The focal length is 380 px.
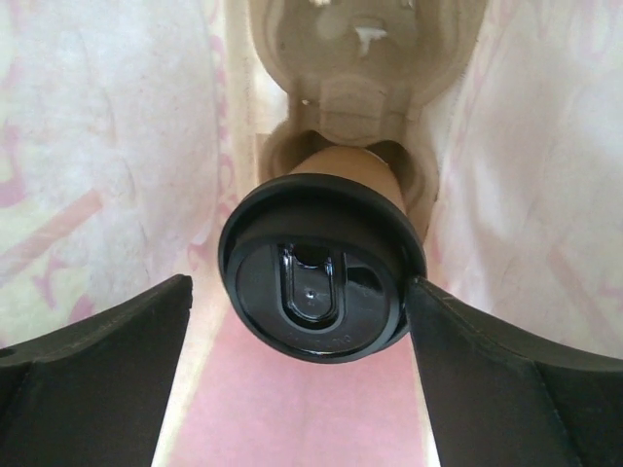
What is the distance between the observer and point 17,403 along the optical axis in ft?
0.204

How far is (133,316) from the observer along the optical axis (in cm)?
10.2

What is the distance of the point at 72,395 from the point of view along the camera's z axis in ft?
0.250

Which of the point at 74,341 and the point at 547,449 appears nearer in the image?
the point at 547,449

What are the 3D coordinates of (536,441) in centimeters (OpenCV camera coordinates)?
(3.9, 3.5, 6.6)

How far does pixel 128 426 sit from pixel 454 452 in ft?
0.284

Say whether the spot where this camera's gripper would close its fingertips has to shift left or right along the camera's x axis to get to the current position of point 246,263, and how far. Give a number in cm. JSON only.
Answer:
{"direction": "left", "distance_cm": 2.0}

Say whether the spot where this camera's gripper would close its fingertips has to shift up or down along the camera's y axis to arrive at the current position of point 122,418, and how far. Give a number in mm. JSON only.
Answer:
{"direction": "down", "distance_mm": 27}

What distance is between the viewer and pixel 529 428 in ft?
0.218

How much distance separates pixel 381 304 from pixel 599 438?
95mm

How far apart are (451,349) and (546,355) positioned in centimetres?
3.1

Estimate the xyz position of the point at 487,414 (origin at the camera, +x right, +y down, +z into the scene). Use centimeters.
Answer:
(3.7, 3.8, 8.2)

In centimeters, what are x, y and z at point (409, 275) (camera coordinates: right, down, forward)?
(3.8, 1.5, 15.2)

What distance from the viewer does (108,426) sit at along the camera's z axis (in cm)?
8.9

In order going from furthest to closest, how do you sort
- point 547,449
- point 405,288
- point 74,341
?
point 405,288
point 74,341
point 547,449

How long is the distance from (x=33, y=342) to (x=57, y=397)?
0.066ft

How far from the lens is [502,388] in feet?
0.245

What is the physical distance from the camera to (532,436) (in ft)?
0.216

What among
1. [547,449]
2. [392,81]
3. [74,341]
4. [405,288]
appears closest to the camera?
[547,449]

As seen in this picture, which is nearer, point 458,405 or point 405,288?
point 458,405

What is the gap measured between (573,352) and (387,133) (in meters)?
0.178

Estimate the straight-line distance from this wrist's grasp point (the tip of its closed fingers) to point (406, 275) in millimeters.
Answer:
43

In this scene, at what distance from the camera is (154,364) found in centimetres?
11.5

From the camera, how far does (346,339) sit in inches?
6.36

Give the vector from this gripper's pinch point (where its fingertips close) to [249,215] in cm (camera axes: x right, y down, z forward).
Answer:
(-2.0, -2.8, 0.5)

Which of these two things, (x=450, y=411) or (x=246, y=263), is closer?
(x=450, y=411)

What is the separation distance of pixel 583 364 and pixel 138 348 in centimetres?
10.3
